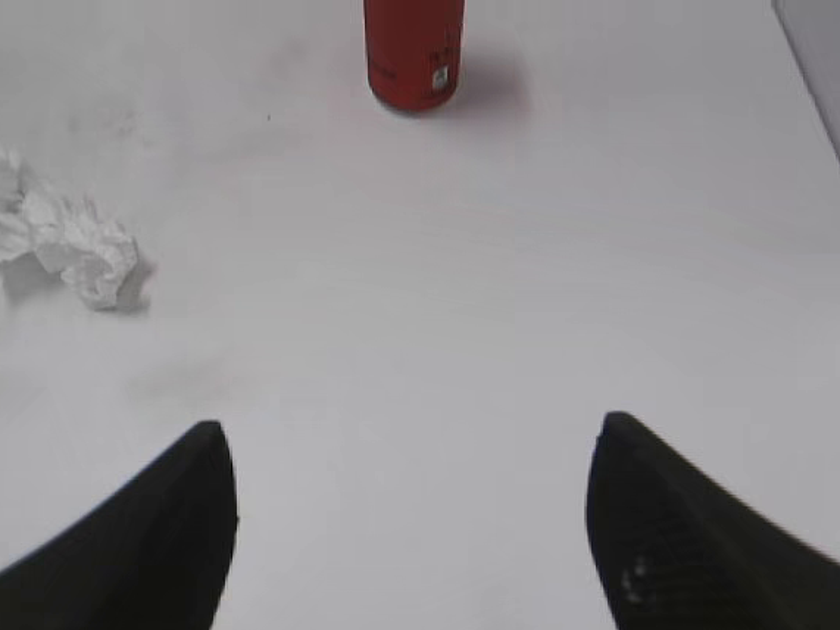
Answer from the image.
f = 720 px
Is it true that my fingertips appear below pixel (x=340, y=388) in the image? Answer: Yes
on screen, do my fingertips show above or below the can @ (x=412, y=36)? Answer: Below
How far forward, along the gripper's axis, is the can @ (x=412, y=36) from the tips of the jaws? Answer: 316 millimeters
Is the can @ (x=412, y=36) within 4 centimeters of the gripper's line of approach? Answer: No
